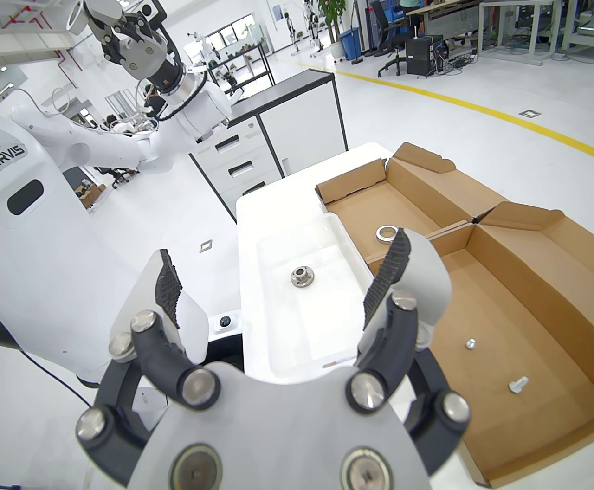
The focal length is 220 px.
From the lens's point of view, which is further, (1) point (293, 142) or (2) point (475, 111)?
(2) point (475, 111)

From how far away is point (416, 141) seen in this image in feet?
6.366

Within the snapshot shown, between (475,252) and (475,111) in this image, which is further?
(475,111)

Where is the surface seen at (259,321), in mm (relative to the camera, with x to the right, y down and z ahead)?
(-58, 185, 492)

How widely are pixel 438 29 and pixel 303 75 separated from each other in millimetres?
3430

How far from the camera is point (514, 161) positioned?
1.387 metres

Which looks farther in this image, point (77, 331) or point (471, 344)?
point (77, 331)

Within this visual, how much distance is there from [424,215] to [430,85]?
3.187 m

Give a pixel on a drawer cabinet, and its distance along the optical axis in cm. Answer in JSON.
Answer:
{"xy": [302, 130], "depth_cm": 106.1}

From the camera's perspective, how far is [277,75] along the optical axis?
473.5 cm

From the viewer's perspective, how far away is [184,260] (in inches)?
76.12

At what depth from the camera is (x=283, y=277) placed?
55.3 cm

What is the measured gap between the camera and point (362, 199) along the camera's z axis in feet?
2.101

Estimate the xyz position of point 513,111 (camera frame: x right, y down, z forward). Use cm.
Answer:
(198.8, -109.1, 172.8)

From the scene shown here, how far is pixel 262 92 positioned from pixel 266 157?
368mm

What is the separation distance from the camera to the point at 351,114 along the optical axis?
283.5 centimetres

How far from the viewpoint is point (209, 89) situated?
1.429 feet

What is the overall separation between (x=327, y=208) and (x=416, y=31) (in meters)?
4.211
